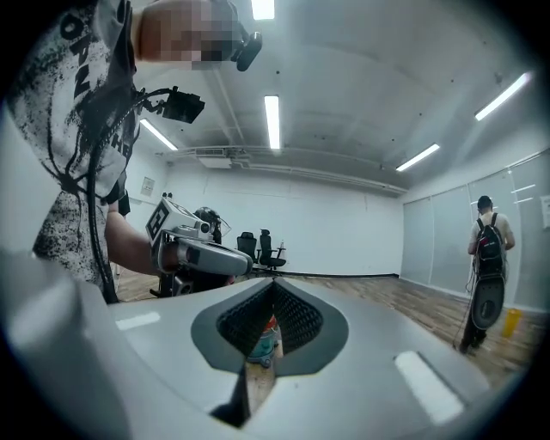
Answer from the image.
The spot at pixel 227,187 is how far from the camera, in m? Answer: Approximately 3.868 m.
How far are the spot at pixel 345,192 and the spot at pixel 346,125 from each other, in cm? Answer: Approximately 192.7 cm.
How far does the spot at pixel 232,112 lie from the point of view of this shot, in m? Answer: Approximately 2.259 m.
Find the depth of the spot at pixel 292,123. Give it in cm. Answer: Approximately 272.5 cm.
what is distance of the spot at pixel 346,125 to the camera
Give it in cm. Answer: Approximately 250.4 cm.
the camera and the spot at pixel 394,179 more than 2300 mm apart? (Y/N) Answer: Y.
